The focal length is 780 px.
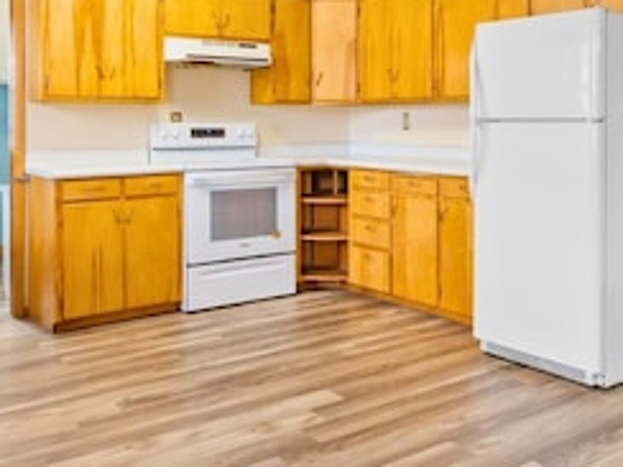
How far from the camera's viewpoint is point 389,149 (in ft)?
18.4

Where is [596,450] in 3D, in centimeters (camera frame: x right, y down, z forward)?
(102, 77, 279)

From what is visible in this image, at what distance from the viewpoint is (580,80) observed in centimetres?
325

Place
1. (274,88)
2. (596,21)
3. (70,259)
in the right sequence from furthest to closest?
(274,88)
(70,259)
(596,21)

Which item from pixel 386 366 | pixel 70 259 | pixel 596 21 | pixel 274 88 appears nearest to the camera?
pixel 596 21

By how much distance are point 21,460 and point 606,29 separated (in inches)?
110

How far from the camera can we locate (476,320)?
395 cm

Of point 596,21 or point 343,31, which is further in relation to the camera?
point 343,31

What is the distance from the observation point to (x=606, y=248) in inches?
130

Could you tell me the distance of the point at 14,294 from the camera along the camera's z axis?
5.05 meters

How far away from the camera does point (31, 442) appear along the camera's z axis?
3131 millimetres

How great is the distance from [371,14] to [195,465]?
10.9 feet

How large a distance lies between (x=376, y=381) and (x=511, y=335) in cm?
71

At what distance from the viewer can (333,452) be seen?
289 cm

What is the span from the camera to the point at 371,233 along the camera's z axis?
16.6 feet

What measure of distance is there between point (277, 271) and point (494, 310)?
175 cm

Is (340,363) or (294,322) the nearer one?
(340,363)

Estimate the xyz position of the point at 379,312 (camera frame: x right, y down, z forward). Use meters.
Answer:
(0.43, 0.46, 4.78)

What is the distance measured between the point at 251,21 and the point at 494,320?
266 centimetres

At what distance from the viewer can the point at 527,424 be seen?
3041mm

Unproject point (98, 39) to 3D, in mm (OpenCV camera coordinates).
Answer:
(-1247, -1171, 4720)

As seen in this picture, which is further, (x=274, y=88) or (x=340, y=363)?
(x=274, y=88)

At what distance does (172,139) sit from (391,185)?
149 cm
